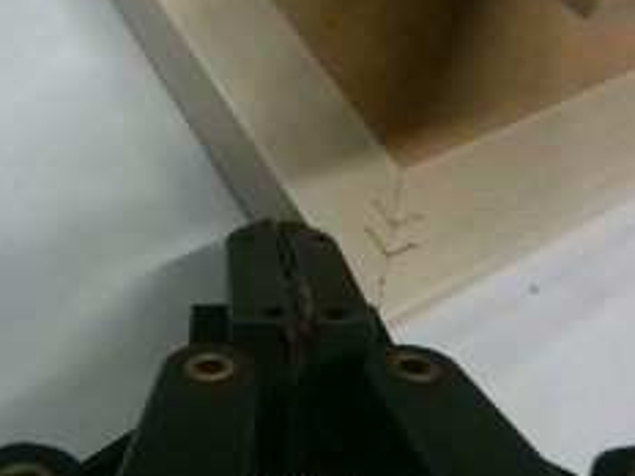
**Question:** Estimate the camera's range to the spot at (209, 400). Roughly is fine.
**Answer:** 6cm.

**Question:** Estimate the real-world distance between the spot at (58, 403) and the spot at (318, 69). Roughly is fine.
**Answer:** 9cm.

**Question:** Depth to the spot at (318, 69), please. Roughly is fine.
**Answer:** 14cm.

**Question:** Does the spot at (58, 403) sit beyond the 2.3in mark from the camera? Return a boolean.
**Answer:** True

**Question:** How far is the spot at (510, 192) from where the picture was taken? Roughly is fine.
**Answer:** 14cm.

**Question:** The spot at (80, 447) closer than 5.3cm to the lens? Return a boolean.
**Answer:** False

